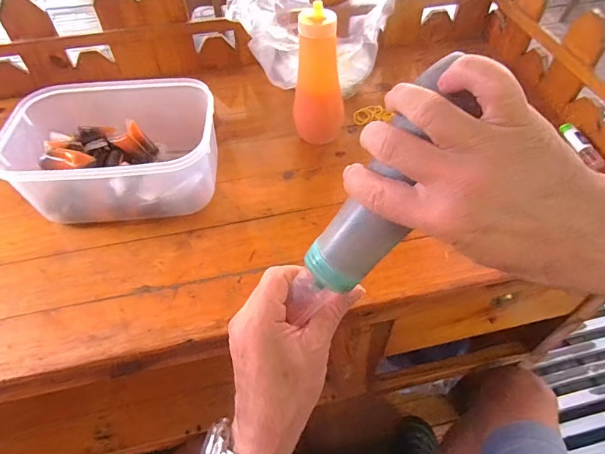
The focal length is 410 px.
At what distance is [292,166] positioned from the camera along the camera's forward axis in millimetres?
546

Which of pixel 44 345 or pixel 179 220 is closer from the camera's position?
pixel 44 345

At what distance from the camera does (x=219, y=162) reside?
56.2 centimetres

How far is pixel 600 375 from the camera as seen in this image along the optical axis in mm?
1129

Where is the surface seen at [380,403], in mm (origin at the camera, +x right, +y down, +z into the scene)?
(208, 463, 1128)

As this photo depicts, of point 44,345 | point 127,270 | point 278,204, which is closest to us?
point 44,345

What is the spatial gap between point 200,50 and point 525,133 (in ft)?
1.92

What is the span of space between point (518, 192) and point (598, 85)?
1.447 ft

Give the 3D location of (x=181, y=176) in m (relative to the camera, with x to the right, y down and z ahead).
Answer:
(-0.132, -0.056, 0.452)

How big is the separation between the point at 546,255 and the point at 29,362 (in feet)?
1.46

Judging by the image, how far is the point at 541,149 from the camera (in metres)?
0.21

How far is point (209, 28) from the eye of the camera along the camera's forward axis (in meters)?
0.63

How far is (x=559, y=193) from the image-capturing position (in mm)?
207

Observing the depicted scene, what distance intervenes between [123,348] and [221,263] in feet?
0.41

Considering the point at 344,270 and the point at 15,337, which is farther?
the point at 15,337

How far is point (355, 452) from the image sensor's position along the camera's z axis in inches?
45.24

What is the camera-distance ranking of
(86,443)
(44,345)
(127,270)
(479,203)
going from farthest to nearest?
(86,443) → (127,270) → (44,345) → (479,203)

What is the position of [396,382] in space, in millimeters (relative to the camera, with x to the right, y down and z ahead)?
(160, 260, 717)

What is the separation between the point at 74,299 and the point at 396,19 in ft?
2.05

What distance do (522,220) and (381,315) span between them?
278 mm

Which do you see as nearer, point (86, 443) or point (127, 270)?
point (127, 270)

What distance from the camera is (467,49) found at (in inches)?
29.62

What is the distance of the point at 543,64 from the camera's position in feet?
2.02
